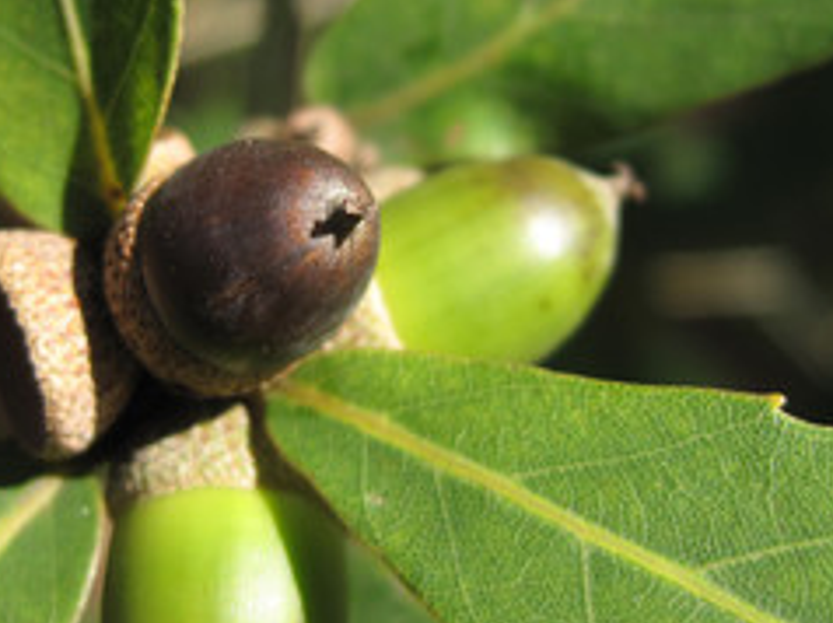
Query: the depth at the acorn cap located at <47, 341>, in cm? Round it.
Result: approximately 10 cm
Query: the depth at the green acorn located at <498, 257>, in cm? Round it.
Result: approximately 11 cm
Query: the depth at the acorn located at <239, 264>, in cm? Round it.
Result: approximately 10 cm
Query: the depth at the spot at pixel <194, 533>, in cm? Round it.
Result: approximately 10 cm
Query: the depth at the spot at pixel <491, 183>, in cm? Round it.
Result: approximately 11 cm
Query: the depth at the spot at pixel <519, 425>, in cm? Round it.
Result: approximately 10 cm
